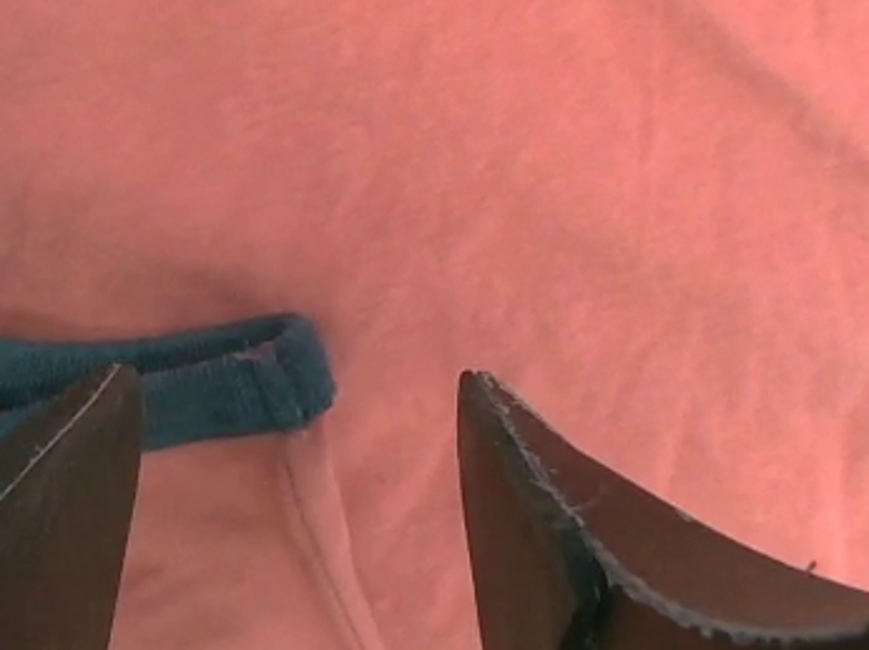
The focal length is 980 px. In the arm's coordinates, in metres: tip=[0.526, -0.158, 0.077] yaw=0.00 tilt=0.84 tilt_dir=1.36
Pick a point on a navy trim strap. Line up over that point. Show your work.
Navy trim strap: at (252, 377)
Spot straight below the gripper: (245, 342)
Error right in the image ~ 0.001 m
Error up in the image ~ -0.008 m
Image right, in the arm's axes = (cos(yaw), sin(yaw)) = (cos(0.00), sin(0.00)) = (1.000, 0.000)
Image up, in the arm's axes = (-sin(yaw), cos(yaw)) = (0.000, 1.000)
Move = error right * image right + error up * image up = 0.001 * (1.000, 0.000) + (-0.008) * (0.000, 1.000) = (0.001, -0.008) m
Goal = tip + move = (0.526, -0.158) + (0.001, -0.008) = (0.527, -0.166) m
Length of the move = sqrt(0.001**2 + (-0.008)**2) = 0.008 m
Lined up already (within 0.02 m)? 0.008 < 0.02, so yes
